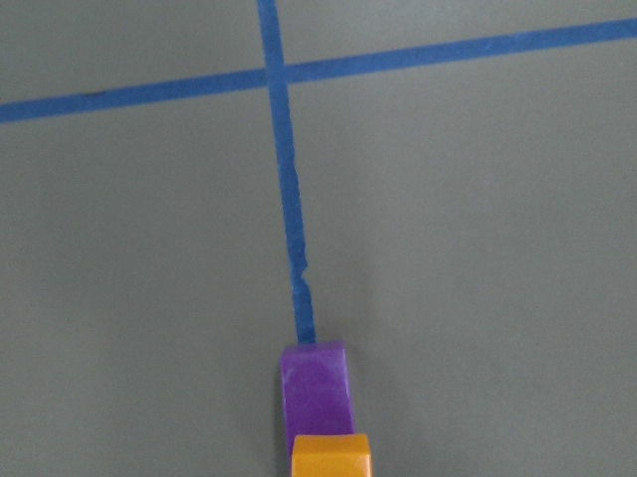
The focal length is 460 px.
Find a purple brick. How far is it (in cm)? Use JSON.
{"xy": [317, 401], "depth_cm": 20.7}
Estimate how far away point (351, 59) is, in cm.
23.7
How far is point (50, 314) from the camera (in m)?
0.24
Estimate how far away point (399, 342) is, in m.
0.23
